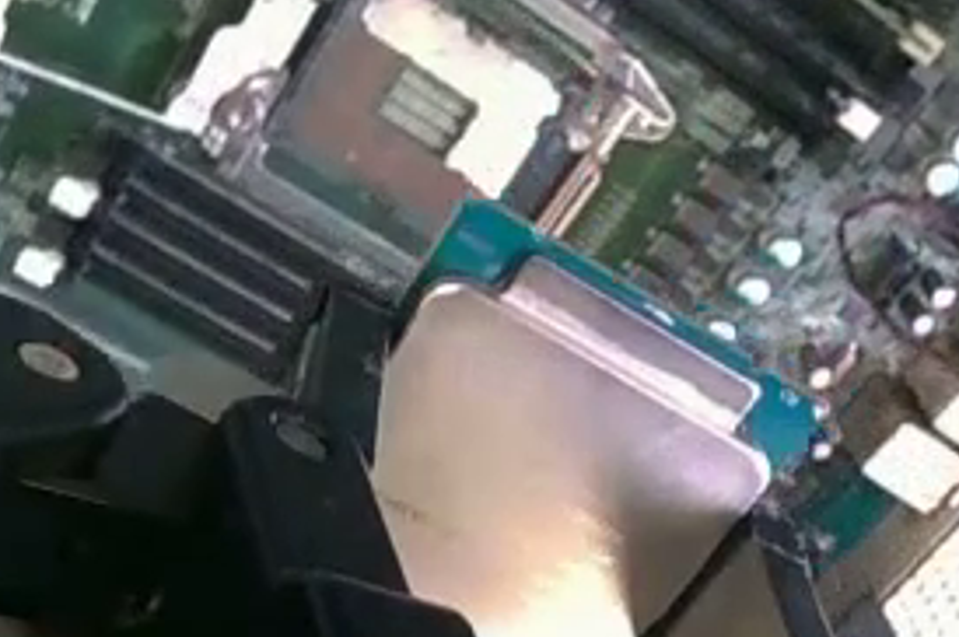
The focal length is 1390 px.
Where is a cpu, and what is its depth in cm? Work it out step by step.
Position in the image: (551, 502)
Endpoints: (403, 328), (692, 582)
Apparent span = sqrt((692 - 403)^2 + (582 - 328)^2) = 385 px
Actual span ≈ 4.0 cm
Depth = focal length * actual span / apparent span = 1390 * 4.0 / 385 = 14.4 cm
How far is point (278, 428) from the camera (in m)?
0.110
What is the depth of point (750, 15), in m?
0.313
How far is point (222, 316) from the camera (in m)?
0.353
